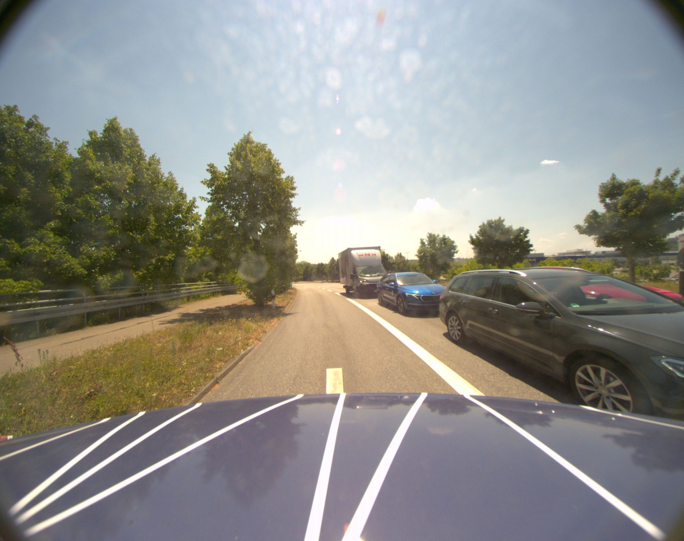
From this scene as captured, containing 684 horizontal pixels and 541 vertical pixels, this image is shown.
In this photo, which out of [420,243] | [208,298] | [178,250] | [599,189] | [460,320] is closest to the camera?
[460,320]

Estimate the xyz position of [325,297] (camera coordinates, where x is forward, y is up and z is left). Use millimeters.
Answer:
(17609, -1779, 1322)

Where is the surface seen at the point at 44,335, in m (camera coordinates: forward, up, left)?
(6.33, -1.64, 7.87)

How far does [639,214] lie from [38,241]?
30555 millimetres

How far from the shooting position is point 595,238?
20196mm

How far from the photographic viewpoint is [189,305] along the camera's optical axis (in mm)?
13782

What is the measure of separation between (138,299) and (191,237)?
3581 mm

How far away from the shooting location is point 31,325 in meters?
6.05

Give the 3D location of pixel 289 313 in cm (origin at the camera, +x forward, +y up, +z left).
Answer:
(1093, -181, 246)

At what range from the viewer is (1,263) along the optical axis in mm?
6398

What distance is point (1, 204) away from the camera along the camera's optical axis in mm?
6826

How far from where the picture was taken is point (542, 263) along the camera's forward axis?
141 feet

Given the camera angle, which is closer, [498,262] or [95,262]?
[95,262]

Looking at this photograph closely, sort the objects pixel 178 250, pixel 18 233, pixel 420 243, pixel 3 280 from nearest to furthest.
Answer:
pixel 3 280 → pixel 18 233 → pixel 178 250 → pixel 420 243

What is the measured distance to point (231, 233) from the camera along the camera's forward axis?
11777mm

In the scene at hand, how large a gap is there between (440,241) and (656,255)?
22.7 meters

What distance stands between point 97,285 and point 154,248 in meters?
3.41

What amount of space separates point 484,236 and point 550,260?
17.7m

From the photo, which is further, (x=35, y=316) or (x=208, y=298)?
(x=208, y=298)

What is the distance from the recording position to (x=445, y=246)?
4021 centimetres

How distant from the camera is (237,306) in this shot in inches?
506

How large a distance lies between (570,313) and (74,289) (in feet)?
41.3
